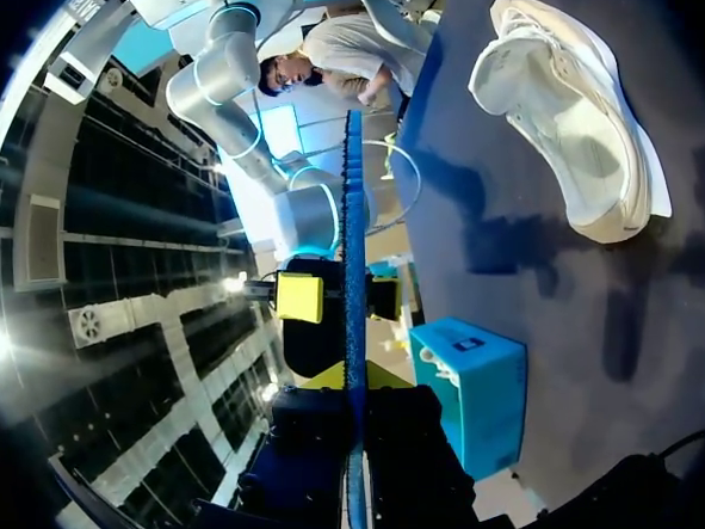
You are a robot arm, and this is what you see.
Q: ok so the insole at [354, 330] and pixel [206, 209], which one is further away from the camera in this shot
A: It's pixel [206, 209].
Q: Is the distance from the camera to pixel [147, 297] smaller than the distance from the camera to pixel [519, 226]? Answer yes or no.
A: No
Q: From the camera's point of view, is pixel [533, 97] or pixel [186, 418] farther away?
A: Pixel [186, 418] sits farther back.
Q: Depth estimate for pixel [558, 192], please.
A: It's about 22.7 centimeters away.
